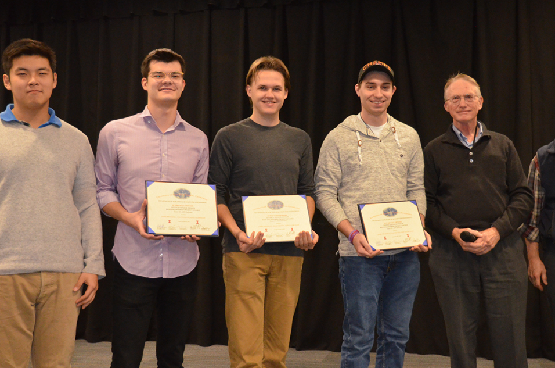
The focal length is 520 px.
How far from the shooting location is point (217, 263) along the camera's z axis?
16.1 feet

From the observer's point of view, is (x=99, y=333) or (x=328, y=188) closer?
(x=328, y=188)

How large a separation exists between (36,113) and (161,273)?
0.90 meters

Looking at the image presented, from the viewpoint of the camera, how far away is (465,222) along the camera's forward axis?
8.76 ft

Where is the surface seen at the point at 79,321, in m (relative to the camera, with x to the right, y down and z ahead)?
(-1.92, 1.33, 5.19)

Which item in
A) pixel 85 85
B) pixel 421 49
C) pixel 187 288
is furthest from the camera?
pixel 85 85

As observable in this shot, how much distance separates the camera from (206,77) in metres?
5.00

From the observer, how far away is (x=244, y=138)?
8.58 feet

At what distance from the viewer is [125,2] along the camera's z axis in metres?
5.22

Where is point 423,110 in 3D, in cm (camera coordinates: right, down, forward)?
(129, -65, 455)

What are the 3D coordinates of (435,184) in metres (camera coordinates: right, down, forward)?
(0.86, 0.00, 2.81)

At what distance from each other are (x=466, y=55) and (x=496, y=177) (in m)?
2.14

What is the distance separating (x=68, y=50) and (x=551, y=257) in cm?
476

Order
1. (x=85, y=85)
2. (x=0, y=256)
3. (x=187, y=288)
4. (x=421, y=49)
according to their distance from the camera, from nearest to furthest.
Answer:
(x=0, y=256) → (x=187, y=288) → (x=421, y=49) → (x=85, y=85)

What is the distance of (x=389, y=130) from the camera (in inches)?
108

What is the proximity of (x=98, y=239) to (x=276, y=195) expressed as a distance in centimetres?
84

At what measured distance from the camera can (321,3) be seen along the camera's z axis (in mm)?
4796

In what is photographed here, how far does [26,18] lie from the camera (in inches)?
213

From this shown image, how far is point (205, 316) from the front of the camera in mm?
4845

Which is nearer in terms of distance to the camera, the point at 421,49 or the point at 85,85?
the point at 421,49

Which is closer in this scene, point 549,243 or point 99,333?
point 549,243

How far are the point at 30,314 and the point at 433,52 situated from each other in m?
3.78

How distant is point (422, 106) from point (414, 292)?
2.35 m
